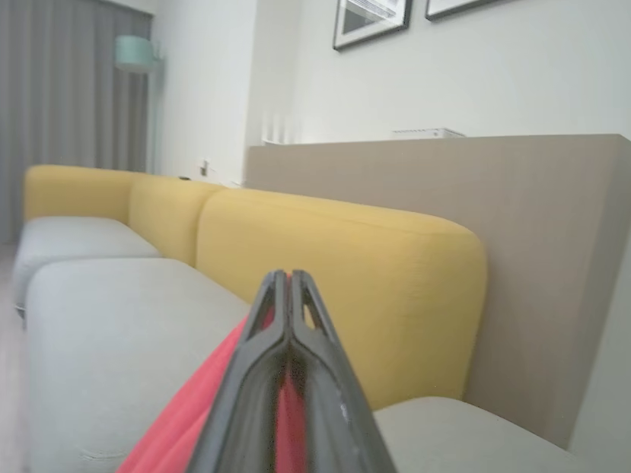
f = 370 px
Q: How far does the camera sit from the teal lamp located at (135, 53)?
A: 2.63 m
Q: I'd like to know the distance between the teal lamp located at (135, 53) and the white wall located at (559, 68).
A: 2.65 m
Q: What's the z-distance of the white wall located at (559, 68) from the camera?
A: 1.10 m
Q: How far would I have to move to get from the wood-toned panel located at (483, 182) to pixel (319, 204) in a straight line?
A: 0.43 m
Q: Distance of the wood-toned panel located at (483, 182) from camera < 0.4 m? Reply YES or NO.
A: NO
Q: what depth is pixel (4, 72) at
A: 2.55 m
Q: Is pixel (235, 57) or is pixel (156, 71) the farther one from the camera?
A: Pixel (156, 71)
